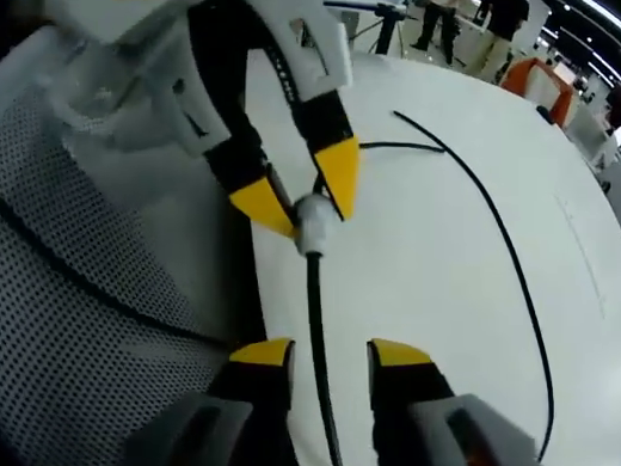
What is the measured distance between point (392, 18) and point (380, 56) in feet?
0.388

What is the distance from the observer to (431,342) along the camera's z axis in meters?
0.193

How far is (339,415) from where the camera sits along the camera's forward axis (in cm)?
16.0

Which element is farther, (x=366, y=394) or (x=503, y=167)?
(x=503, y=167)

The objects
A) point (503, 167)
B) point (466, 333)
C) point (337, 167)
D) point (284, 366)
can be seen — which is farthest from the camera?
point (503, 167)

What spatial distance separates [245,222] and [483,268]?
266 mm

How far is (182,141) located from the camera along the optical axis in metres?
0.094

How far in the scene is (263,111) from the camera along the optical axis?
320 mm

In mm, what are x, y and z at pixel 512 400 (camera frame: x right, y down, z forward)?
(209, 183, 156)

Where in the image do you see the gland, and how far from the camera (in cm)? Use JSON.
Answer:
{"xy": [312, 225], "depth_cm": 12.5}

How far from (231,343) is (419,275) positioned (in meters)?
0.183

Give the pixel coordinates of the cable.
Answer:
(314,312)

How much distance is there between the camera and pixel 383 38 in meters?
0.517

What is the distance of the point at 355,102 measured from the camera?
1.167ft

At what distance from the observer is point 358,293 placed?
0.694 feet

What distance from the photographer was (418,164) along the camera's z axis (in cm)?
30.0

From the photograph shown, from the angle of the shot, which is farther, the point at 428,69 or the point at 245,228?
the point at 428,69

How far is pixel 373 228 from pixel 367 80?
32.7 cm

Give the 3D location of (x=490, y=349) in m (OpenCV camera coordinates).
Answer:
(0.179, 0.121, 0.188)
